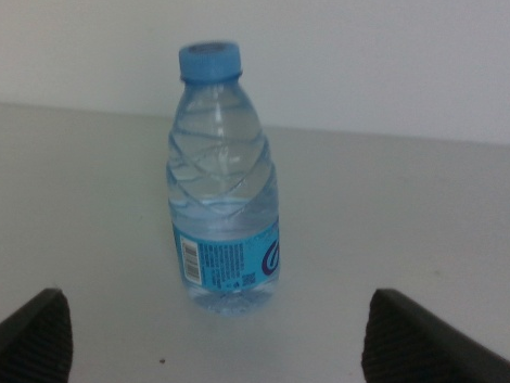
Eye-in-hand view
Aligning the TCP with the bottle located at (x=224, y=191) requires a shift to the right.
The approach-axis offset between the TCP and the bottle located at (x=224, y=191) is 148 mm.
